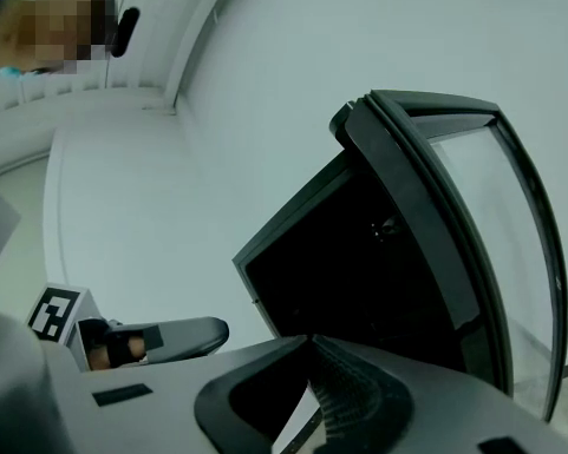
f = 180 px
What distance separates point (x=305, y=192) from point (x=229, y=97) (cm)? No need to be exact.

106 cm

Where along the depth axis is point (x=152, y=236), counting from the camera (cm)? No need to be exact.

86 cm

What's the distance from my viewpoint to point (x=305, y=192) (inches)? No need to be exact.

9 in

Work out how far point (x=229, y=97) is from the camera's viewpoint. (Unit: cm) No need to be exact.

93 cm

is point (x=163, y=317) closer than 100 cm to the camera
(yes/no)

Yes

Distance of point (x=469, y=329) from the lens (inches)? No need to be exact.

3 in

